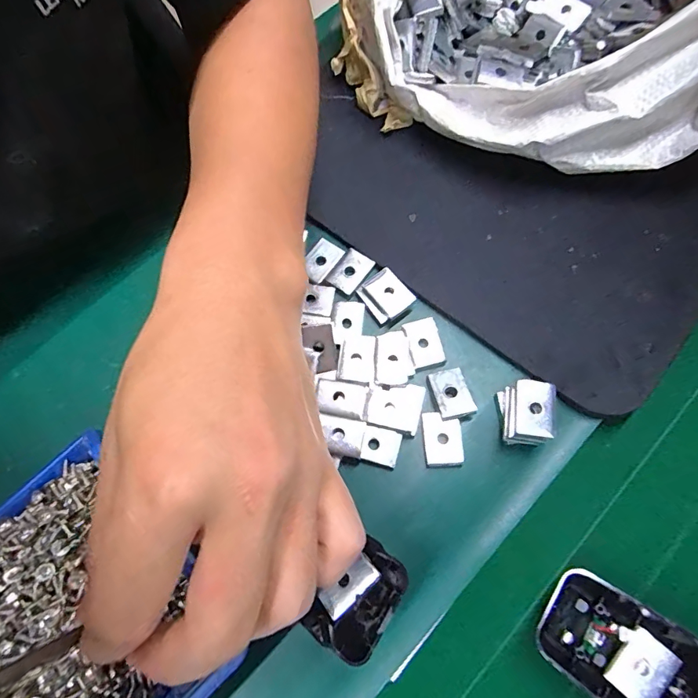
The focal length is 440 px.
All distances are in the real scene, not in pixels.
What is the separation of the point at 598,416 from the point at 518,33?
0.875ft

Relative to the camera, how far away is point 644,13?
28.5 centimetres

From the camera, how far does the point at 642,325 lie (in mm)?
251

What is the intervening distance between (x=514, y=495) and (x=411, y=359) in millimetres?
90

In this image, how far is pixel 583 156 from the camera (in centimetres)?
26.4

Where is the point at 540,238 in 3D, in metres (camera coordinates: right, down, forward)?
(0.120, -0.069, 0.276)

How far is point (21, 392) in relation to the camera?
26.2 centimetres

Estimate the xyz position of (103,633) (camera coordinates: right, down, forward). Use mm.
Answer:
(-66, 76, 118)

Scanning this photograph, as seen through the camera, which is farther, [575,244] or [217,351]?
[575,244]

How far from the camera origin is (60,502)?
0.200 metres

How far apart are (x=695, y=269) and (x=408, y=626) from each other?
256 millimetres

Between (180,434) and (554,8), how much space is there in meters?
0.365

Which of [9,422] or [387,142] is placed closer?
[9,422]

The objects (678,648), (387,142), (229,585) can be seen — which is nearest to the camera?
(229,585)

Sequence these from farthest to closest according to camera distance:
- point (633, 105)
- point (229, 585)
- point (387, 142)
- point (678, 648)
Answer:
1. point (387, 142)
2. point (633, 105)
3. point (678, 648)
4. point (229, 585)

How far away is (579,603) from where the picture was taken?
0.212m

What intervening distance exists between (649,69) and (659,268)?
11.3 centimetres

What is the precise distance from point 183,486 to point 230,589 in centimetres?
3.4

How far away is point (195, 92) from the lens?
228 mm

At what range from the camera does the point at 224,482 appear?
119 millimetres

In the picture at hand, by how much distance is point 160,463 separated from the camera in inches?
4.56

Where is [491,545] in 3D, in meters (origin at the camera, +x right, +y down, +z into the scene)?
(0.072, 0.099, 0.222)

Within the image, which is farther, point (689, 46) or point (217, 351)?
point (689, 46)
